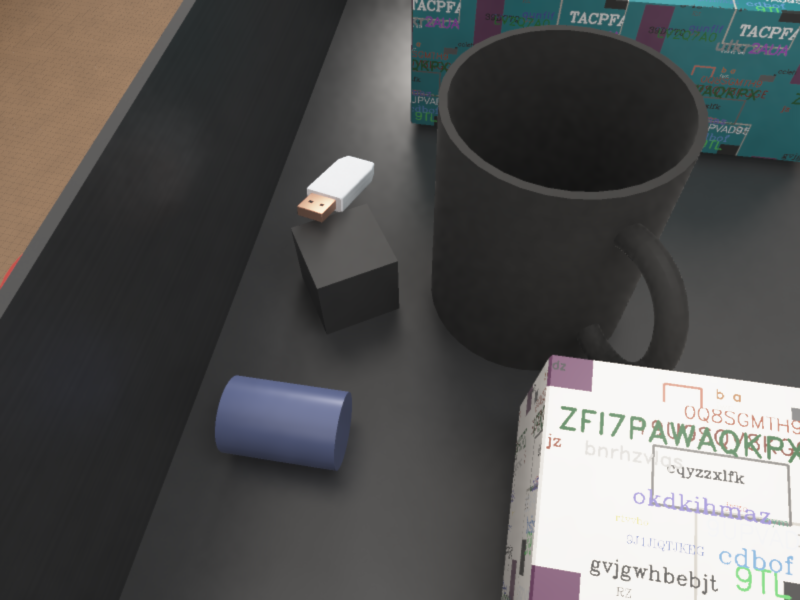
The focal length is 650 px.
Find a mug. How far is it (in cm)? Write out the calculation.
Position in the image: (550, 244)
Opposite edges: (435, 193), (676, 202)
Apparent span = √((676 - 435)² + (202 - 193)²) = 241 px
Physical span ≈ 7.9 cm
Distance from the camera = focal length · physical span / apparent span = 650 · 7.9 / 241 = 21.3 cm
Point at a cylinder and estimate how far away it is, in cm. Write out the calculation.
Position in the image: (284, 422)
Opposite edges: (217, 411), (348, 432)
Apparent span = √((348 - 217)² + (432 - 411)²) = 133 px
Physical span ≈ 4.8 cm
Distance from the camera = focal length · physical span / apparent span = 650 · 4.8 / 133 = 23.5 cm
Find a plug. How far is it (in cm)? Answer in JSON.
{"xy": [336, 188], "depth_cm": 27.8}
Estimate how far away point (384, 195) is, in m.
0.329
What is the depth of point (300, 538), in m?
0.234
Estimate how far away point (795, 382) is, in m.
0.266
